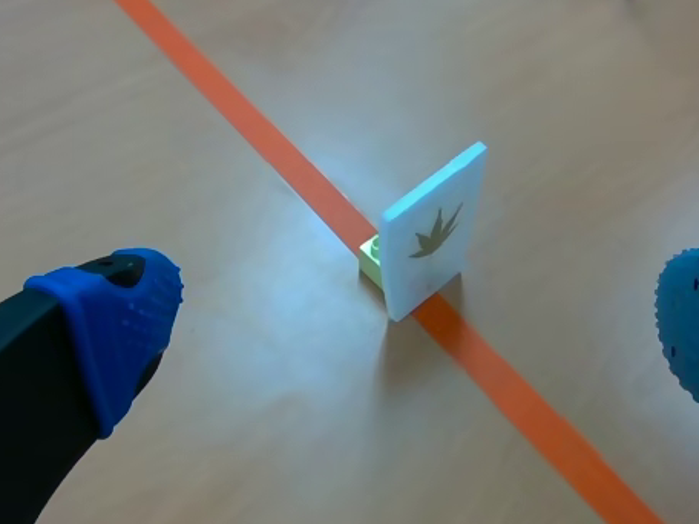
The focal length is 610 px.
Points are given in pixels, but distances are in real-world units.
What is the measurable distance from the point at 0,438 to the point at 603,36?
45.1 centimetres

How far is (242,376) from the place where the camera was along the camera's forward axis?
0.29 m

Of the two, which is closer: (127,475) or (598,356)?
(127,475)

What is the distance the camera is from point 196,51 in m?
0.40

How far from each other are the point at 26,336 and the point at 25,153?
32.0 centimetres

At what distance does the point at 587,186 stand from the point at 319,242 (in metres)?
0.16

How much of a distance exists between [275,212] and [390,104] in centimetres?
10.7

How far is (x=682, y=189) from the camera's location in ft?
1.15

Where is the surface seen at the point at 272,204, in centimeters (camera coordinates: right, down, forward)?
(-4.3, -3.2, 33.9)

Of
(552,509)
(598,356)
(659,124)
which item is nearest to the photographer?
(552,509)

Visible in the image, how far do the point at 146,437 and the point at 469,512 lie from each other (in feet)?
0.48

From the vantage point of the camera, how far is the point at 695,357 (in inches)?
3.85

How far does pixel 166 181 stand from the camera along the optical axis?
345 mm

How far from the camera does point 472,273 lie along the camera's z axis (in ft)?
1.05

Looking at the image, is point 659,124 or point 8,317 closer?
point 8,317

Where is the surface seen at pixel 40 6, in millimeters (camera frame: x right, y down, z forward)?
(-215, -178, 420)

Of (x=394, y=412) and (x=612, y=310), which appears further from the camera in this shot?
(x=612, y=310)

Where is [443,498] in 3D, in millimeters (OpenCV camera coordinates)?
(41, 103, 262)

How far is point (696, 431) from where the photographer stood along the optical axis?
278 mm

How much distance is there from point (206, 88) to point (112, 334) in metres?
0.32

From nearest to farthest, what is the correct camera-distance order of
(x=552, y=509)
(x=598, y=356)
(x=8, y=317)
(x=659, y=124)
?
(x=8, y=317) → (x=552, y=509) → (x=598, y=356) → (x=659, y=124)

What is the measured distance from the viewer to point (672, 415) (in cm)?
28.2

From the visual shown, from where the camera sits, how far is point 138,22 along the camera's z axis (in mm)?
413
